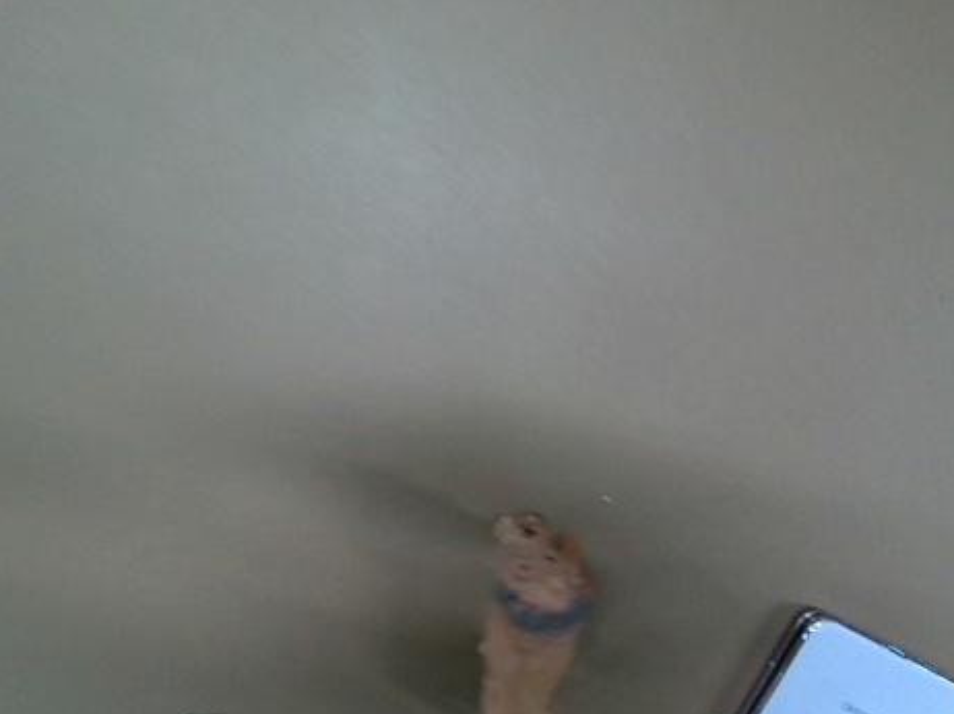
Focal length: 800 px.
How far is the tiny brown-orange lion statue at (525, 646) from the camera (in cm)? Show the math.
Actual size ≈ 3.3 cm
Edges: (482, 641), (575, 652)
Apparent size = sqrt((575 - 482)^2 + (652 - 641)^2) = 94 px
Depth = focal length * actual size / apparent size = 800 * 3.3 / 94 = 28.1 cm
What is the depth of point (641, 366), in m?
0.31
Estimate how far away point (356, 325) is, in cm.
30.4
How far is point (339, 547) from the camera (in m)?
0.32
